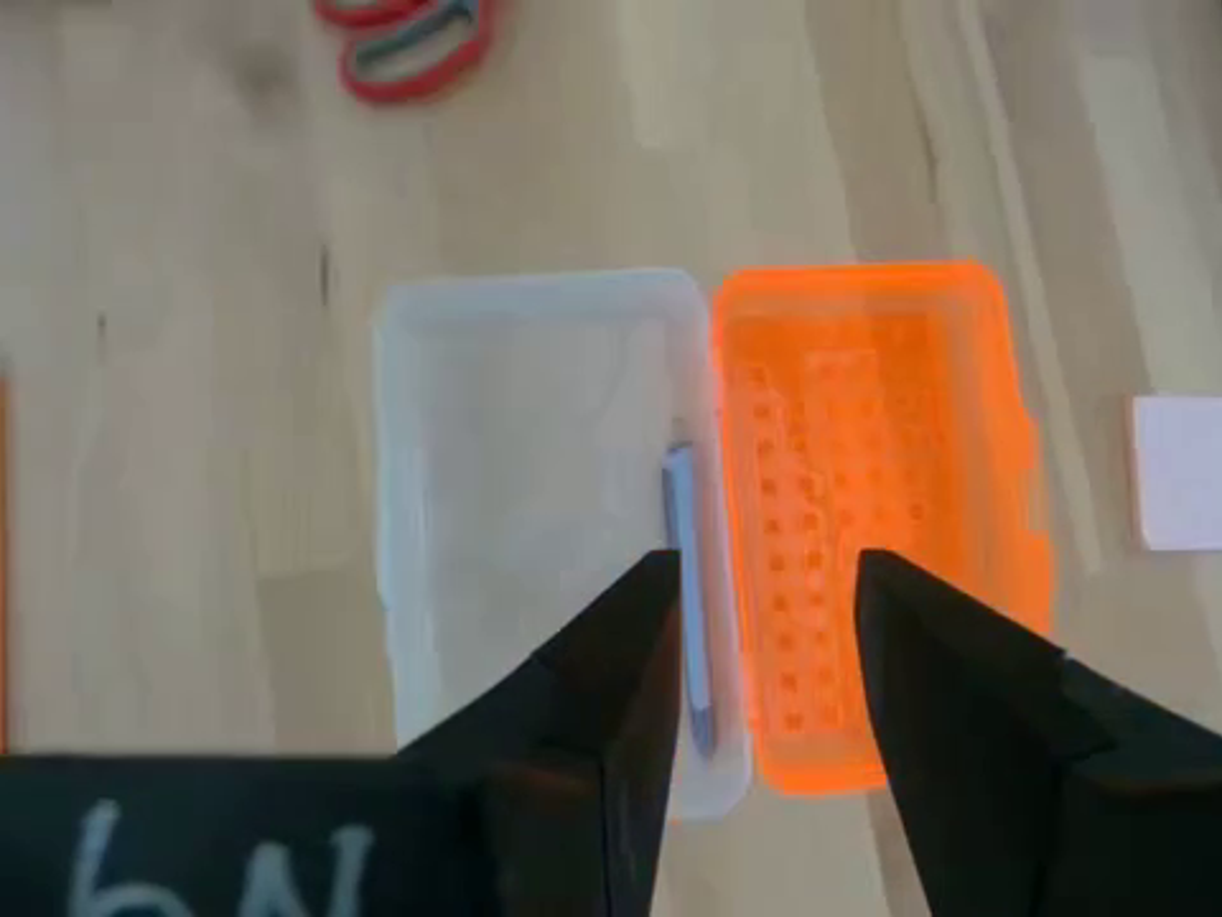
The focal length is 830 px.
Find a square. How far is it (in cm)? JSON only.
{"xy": [1205, 441], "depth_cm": 40.9}
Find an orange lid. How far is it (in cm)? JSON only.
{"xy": [877, 429], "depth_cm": 38.1}
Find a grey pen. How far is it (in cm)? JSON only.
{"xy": [678, 459], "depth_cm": 35.5}
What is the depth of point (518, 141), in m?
0.374
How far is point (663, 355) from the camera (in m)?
0.367
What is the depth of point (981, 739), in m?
0.070
